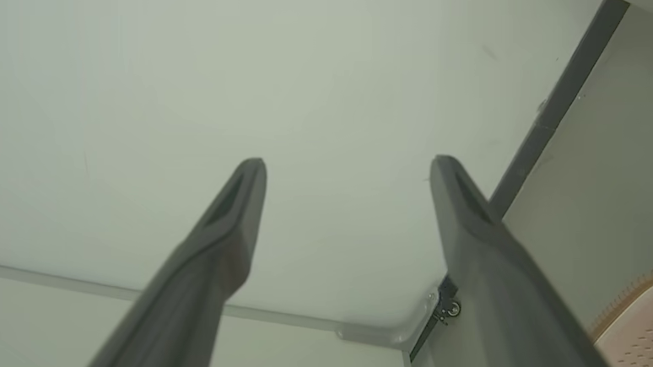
Tell me how far into the scene the surface at x=439, y=303 sits, measured from the camera. [millimetres] Reply in plain English.
=> Maybe 1041 millimetres.
What's the distance from my viewpoint to the surface at x=153, y=211? [millimetres] Reply in plain English.
=> It's about 915 millimetres away.
Looking at this photo, what's the depth of the surface at x=607, y=283? [millimetres] Reply in plain English.
=> The surface at x=607, y=283 sits about 639 millimetres away.
Depth to the surface at x=130, y=341, please. [millimetres] Reply in plain English.
=> I'd estimate 65 millimetres.
What's the z-distance of the surface at x=149, y=93 from the camera? [millimetres] Reply in plain English.
=> Somewhere near 756 millimetres.
Tell me how far it is between the surface at x=439, y=303 and the surface at x=607, y=283. [millimetres] Reply in plain English.
=> approx 455 millimetres
Depth of the surface at x=344, y=229 from the viewer? [millimetres] Reply in plain English.
=> I'd estimate 957 millimetres.
